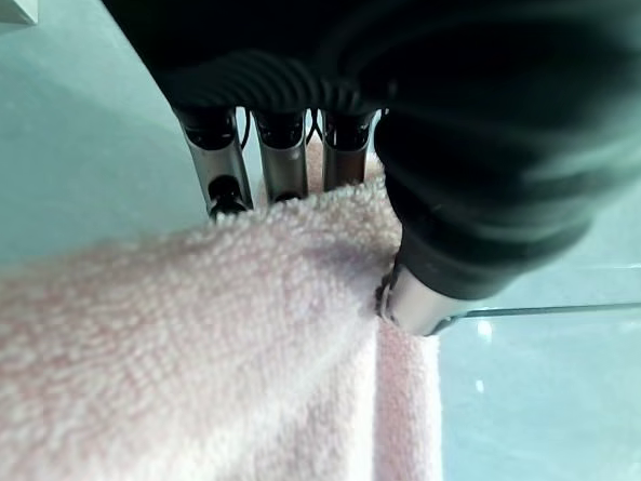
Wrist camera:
the surface at [261, 381] z distance from camera ... 4.6 in
lens-to-surface at [398, 306] distance ... 4.6 in
distance camera to the surface at [546, 159] ... 2.1 in
